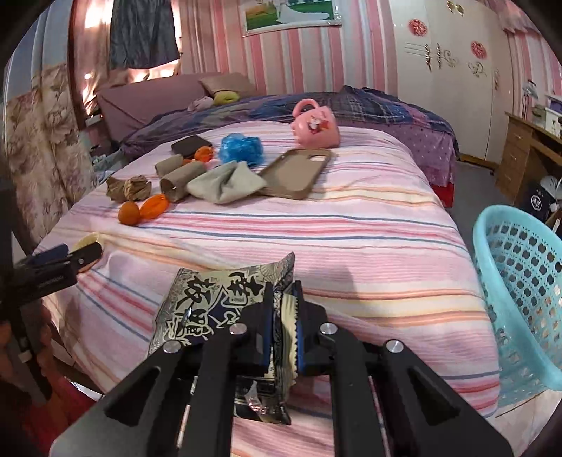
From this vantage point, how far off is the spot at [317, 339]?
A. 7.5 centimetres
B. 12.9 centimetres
A. 7.5 centimetres
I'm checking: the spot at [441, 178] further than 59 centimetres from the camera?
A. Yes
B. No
A. Yes
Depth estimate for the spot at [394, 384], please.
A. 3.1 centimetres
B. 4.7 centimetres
B. 4.7 centimetres
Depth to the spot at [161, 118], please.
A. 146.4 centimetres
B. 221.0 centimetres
A. 146.4 centimetres
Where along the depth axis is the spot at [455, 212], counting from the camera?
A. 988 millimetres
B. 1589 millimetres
A. 988 millimetres
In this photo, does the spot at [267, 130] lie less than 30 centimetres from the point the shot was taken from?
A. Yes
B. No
B. No
